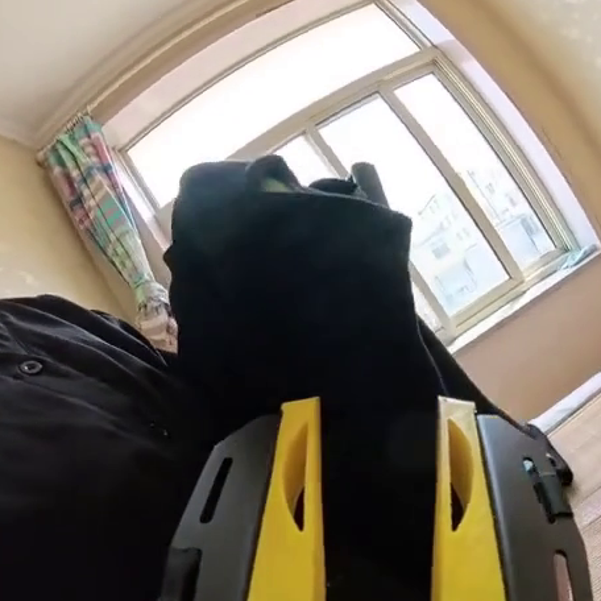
Point (x=534, y=182) or point (x=249, y=137), farther from camera?

point (x=249, y=137)

Point (x=535, y=334) or point (x=429, y=156), farther from camera?

point (x=429, y=156)

Point (x=338, y=141) or point (x=563, y=303), farther from camera?

point (x=338, y=141)

